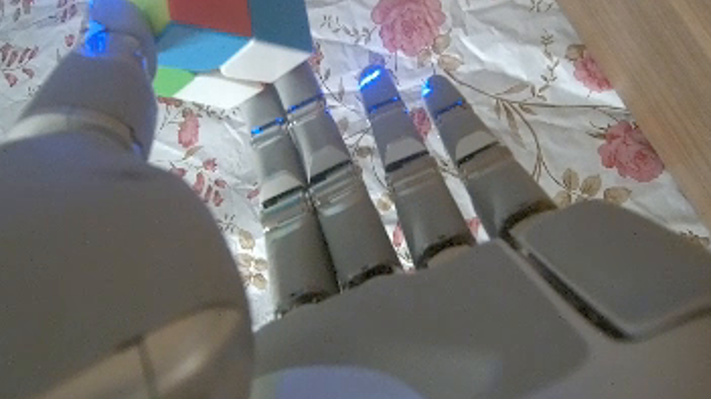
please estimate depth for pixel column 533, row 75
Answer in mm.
477 mm
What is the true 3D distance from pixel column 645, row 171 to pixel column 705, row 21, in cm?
19.3 cm
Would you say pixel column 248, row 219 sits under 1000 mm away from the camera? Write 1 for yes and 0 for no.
1
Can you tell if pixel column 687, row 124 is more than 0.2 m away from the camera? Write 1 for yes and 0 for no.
1
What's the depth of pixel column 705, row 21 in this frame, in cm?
26.9 cm
